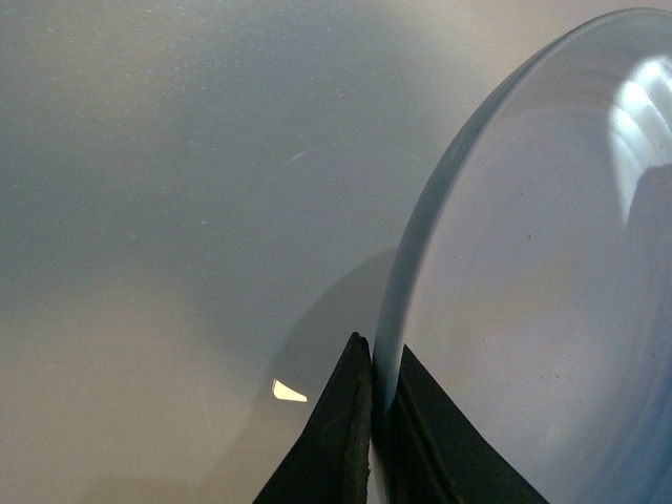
### In this picture, how far from the camera is the spot at (130,35)?
About 15.7 cm

### Compute the depth of the spot at (583,412) in camera coordinates.
About 16.0 cm

### The spot at (653,293) and the spot at (17,49): which one is nearer to the camera?
The spot at (17,49)

### Pick the nearer of the spot at (357,258) and the spot at (158,360).
The spot at (158,360)

### The spot at (629,143) is how far from the camera?
About 15.0 cm

### How far apart are the spot at (357,258) and the spot at (583,412) in real space, point to point?
About 11.0 cm

### Could you work out the distance between the spot at (130,35) and the spot at (17,49)?
About 3.7 cm

